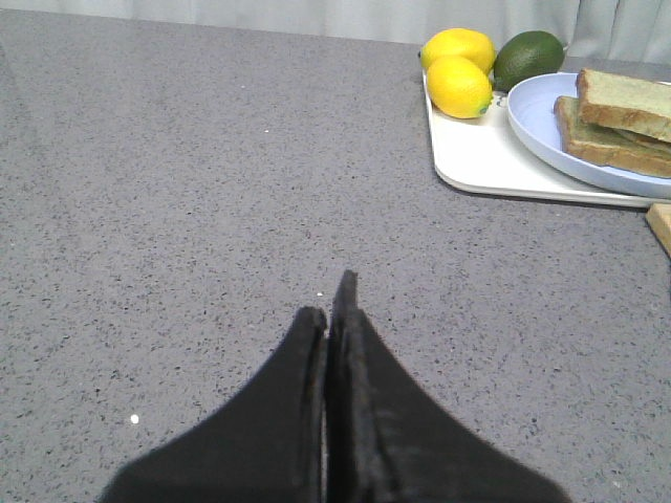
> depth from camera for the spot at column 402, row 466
0.060 metres
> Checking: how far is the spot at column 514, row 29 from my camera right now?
0.721 metres
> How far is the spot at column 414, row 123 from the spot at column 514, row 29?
0.293 metres
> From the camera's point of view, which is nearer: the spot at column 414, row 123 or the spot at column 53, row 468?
the spot at column 53, row 468
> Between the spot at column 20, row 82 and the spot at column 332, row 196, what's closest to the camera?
the spot at column 332, row 196
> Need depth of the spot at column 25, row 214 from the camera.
0.391 metres
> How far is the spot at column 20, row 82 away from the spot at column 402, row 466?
0.631 metres
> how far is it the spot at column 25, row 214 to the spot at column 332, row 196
0.236 metres
